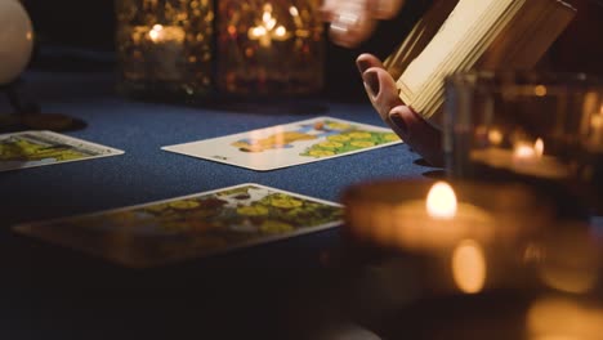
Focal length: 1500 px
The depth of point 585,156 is 20.9in.
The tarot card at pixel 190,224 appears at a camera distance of 23.9in.
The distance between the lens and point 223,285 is 21.3in.
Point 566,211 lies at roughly 21.1in from the camera.
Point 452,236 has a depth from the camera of 18.3in.
